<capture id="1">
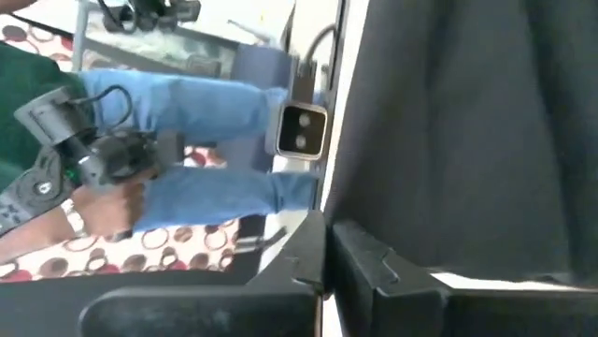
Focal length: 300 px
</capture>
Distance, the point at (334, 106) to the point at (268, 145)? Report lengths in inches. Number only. 2.6
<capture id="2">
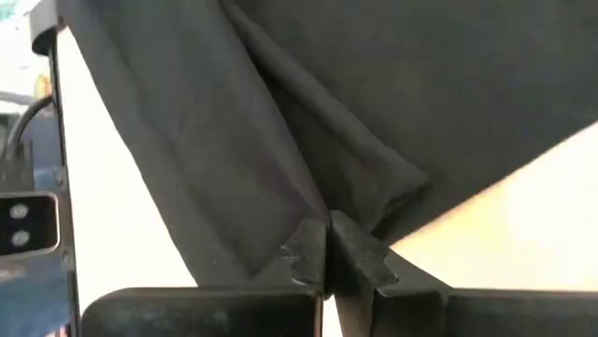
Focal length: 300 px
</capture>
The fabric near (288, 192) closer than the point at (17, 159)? Yes.
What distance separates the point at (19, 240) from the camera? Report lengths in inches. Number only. 8.0
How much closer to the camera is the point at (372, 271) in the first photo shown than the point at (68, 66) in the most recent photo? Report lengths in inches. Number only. 5.8
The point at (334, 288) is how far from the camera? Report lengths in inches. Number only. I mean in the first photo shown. 3.4
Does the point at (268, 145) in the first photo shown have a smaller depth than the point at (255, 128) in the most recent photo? No.
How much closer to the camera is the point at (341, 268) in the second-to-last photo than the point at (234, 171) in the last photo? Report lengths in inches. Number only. 2.4
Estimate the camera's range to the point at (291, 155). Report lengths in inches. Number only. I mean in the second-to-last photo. 9.9
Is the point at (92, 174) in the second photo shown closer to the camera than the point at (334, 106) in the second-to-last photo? Yes.
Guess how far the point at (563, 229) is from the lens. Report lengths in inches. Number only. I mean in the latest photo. 3.3
